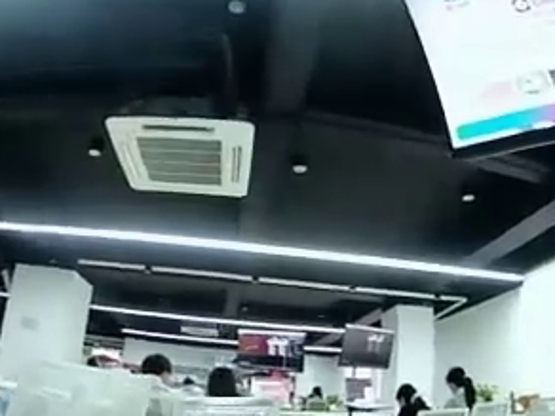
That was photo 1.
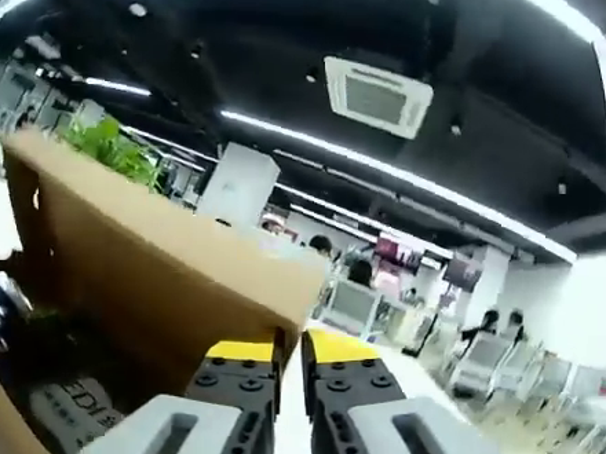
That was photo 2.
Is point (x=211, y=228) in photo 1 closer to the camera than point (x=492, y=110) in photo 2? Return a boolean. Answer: false
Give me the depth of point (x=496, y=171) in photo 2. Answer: about 303 centimeters
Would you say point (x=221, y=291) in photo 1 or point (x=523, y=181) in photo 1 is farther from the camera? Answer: point (x=221, y=291) in photo 1
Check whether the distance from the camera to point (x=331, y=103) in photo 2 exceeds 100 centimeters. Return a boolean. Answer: true
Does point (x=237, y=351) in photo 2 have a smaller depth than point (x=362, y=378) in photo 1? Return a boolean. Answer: true
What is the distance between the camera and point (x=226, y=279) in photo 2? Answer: about 11 centimeters
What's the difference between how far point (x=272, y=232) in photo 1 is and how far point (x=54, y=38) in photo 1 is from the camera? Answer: about 201 centimeters
